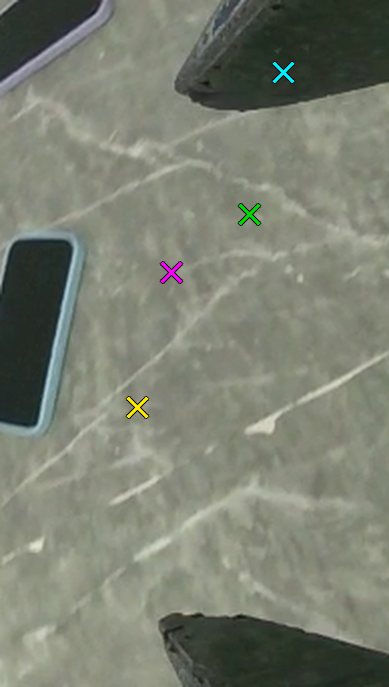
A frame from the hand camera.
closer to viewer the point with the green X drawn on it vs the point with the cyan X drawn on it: the point with the cyan X drawn on it
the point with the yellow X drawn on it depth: 0.583m
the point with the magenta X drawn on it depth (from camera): 0.591m
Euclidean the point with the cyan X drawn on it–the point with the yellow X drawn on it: 0.465m
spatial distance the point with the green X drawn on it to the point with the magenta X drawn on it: 0.067m
